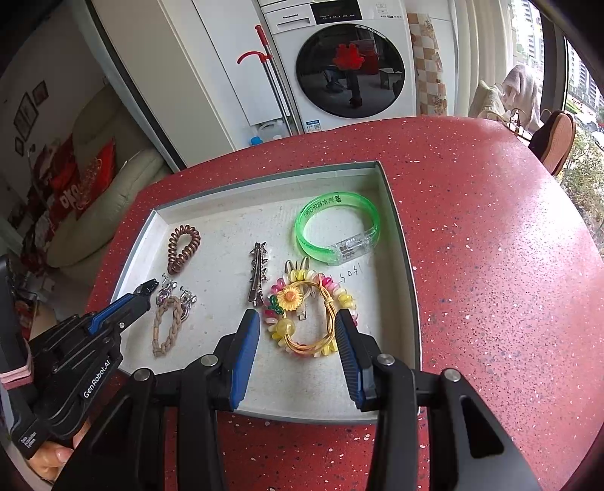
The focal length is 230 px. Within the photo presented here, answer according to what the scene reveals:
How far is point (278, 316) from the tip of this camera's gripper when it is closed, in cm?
4.1

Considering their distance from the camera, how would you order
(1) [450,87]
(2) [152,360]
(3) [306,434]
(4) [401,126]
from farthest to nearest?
(1) [450,87]
(4) [401,126]
(2) [152,360]
(3) [306,434]

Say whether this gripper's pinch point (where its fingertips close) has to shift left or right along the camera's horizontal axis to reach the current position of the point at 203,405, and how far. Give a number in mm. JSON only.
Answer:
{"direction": "left", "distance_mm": 28}

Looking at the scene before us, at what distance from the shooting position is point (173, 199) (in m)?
0.346

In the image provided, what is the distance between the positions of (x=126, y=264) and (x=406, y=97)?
122.1cm

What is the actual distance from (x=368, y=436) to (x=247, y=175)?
32.5cm

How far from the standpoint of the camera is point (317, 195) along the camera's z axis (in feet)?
0.779

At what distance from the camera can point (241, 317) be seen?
184 mm

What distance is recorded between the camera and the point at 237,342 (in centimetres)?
9.0

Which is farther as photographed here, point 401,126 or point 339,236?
point 401,126

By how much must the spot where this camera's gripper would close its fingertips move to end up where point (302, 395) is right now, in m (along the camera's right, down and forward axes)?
(0.003, 0.057, 0.010)

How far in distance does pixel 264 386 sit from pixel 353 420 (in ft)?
0.245

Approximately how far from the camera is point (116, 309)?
0.499ft

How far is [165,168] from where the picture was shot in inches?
37.35

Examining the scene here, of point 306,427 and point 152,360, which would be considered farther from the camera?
point 152,360

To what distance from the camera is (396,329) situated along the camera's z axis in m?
0.144

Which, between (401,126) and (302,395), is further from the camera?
(401,126)

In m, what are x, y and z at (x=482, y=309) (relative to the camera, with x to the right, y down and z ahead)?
(0.144, 0.039, 0.133)

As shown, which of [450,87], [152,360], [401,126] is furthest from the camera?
[450,87]

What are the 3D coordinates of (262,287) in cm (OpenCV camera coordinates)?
(-2.8, 2.5, 19.4)

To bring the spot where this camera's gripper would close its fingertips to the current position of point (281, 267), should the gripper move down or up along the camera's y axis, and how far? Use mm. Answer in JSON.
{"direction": "up", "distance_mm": 29}

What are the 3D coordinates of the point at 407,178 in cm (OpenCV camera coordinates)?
(12.4, -8.8, 22.5)

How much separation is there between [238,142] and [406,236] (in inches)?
36.99

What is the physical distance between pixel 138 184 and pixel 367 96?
1.072m

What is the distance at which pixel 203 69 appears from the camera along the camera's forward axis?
24.08 inches

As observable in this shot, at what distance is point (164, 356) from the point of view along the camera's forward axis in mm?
183

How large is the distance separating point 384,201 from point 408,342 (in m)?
0.119
